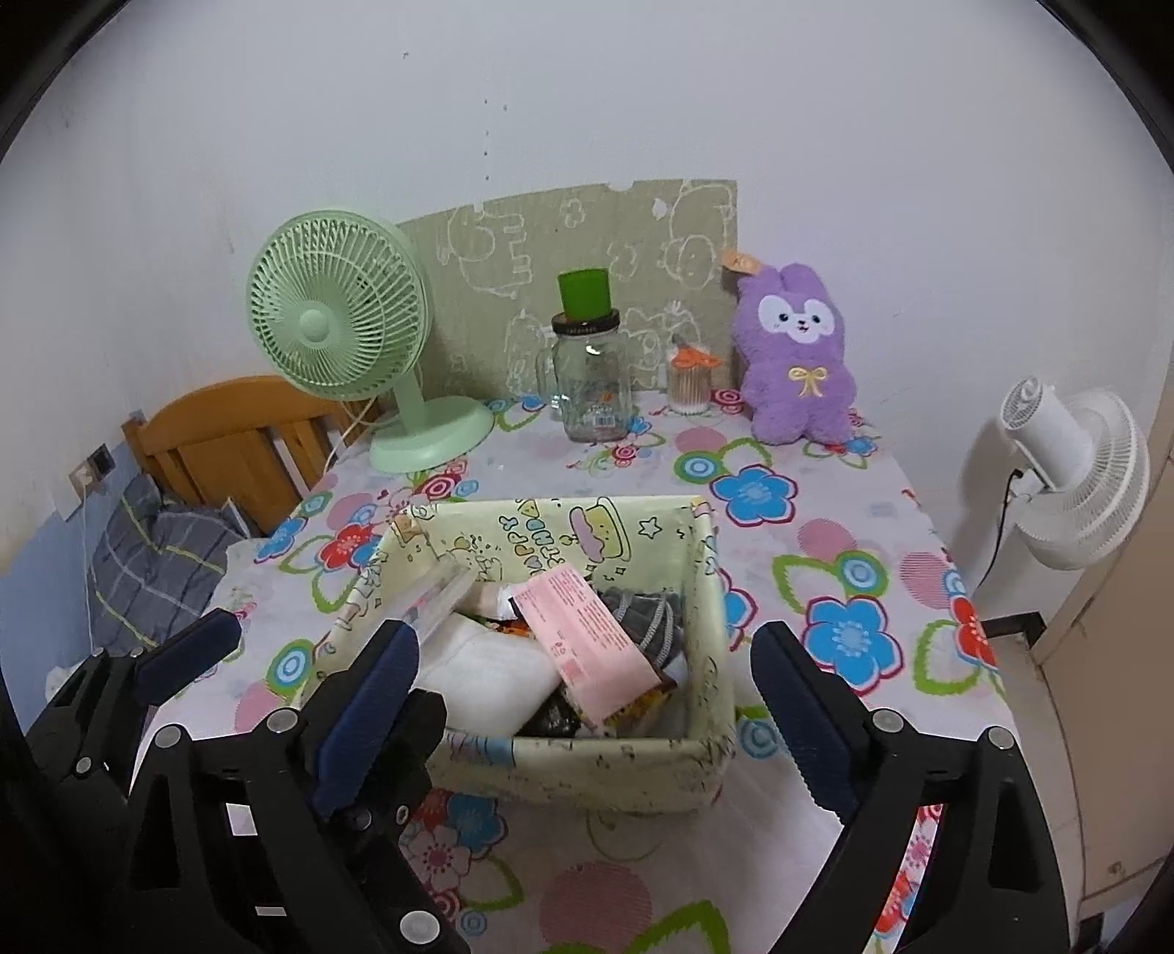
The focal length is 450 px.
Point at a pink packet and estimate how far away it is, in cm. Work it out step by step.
Position in the image: (588, 647)
Opposite edges: (552, 660), (612, 615)
Apparent size = sqrt((612 - 552)^2 + (660 - 615)^2) = 75 px
Real size: about 3.8 cm
Distance = focal length * real size / apparent size = 450 * 3.8 / 75 = 22.8 cm
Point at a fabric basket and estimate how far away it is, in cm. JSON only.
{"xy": [588, 762], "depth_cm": 14.5}
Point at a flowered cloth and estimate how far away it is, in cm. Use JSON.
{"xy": [808, 528], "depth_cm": 35.3}
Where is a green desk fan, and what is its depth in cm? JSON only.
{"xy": [343, 323], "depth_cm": 35.8}
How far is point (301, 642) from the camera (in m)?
0.321
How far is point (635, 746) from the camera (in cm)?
14.6
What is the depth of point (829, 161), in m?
0.366
